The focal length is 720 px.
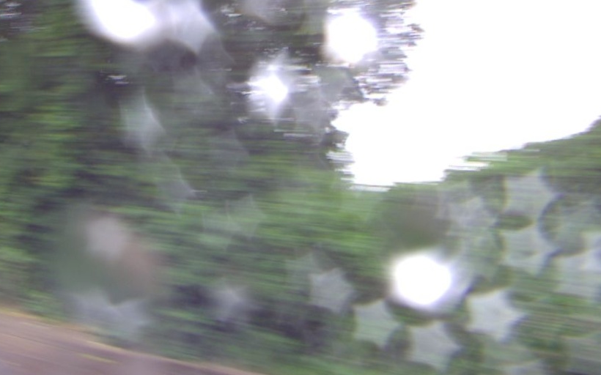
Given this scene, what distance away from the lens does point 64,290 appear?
10484 mm

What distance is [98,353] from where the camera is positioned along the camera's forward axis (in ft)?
26.6

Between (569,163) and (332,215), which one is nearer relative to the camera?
(569,163)

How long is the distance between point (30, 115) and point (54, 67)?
1094 millimetres

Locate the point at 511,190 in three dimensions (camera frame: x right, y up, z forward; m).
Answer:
(2.16, -0.05, 7.99)

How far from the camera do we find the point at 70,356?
25.1ft

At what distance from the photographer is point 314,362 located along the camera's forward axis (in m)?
8.46

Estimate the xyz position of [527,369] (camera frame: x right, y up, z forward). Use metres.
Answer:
(2.17, -1.72, 7.32)

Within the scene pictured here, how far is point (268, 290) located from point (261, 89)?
3557 mm

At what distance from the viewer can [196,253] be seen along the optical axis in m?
8.67

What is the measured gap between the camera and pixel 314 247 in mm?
8636

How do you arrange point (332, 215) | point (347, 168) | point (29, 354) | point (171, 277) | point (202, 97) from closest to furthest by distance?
point (29, 354), point (171, 277), point (332, 215), point (202, 97), point (347, 168)

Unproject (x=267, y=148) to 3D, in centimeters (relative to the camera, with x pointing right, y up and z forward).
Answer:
(-49, 53, 1032)

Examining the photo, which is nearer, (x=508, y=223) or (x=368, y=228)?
(x=508, y=223)

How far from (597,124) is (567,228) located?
47.3 inches

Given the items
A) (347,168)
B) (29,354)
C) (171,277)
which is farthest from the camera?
(347,168)

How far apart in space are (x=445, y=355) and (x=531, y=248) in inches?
60.9

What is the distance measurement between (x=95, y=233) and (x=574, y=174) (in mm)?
6076

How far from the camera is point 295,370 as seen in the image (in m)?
8.42

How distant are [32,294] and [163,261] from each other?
3.02 m

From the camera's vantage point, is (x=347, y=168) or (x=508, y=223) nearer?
(x=508, y=223)

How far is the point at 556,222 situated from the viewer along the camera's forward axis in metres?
7.76

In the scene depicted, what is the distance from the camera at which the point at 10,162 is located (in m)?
10.7
